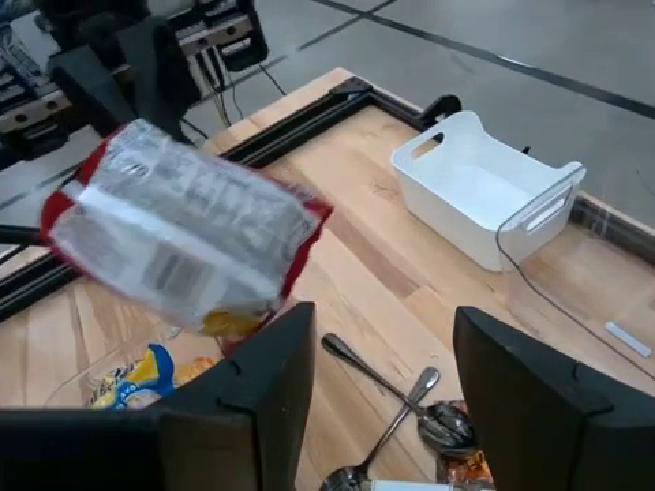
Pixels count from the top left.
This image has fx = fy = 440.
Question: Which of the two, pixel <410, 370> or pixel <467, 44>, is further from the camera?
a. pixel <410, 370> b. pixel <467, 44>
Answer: b. pixel <467, 44>

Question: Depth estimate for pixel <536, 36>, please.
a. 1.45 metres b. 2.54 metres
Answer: b. 2.54 metres

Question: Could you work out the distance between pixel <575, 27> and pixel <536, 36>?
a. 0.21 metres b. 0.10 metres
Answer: a. 0.21 metres

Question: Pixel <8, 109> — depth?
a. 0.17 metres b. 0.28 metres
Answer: b. 0.28 metres

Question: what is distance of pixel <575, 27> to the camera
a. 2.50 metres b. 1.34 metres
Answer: a. 2.50 metres

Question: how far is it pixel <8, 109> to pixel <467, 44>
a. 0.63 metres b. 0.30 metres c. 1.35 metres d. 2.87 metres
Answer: d. 2.87 metres

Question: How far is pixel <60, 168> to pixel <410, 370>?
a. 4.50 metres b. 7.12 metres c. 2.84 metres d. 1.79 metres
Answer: c. 2.84 metres

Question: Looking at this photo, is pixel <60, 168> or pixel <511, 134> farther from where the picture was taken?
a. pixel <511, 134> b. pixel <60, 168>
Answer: b. pixel <60, 168>

